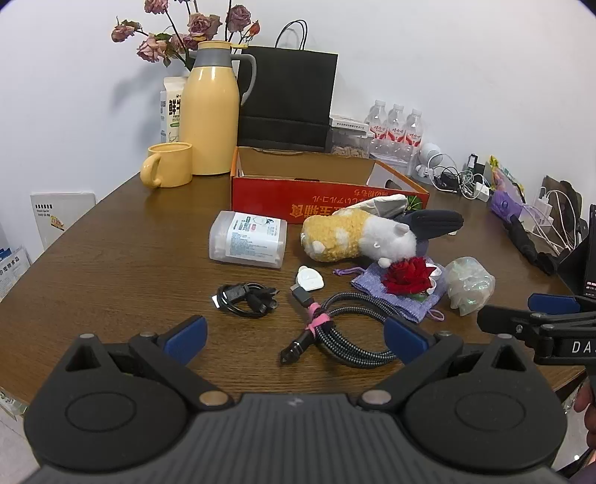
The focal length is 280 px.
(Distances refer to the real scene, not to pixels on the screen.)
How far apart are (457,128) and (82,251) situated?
1059 millimetres

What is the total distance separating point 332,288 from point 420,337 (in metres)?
0.195

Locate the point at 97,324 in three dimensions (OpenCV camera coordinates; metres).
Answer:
(-0.183, 0.070, 0.203)

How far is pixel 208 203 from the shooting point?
1.485 feet

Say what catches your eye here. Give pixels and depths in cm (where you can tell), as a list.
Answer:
- small cable [244,300]
- desk [112,261]: 28.5 cm
- braided cable [346,328]
- pouch [400,294]: 28.4 cm
- cardboard box [317,190]: 39.2 cm
- plush toy [354,236]: 31.4 cm

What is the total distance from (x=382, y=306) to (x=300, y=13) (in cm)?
80.9

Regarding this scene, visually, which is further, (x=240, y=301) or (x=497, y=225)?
(x=497, y=225)

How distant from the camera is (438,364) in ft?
0.227

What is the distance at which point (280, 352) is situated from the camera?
217 millimetres

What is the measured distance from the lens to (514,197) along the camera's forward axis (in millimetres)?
595

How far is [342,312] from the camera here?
258 millimetres

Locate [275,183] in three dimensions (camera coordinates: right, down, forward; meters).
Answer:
(-0.029, -0.090, 0.375)

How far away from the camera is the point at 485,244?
1.514 ft

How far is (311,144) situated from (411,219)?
0.474m

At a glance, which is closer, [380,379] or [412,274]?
[380,379]

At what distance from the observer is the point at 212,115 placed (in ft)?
1.696

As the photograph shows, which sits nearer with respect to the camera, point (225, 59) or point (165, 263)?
point (165, 263)

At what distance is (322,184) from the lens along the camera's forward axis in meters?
0.389
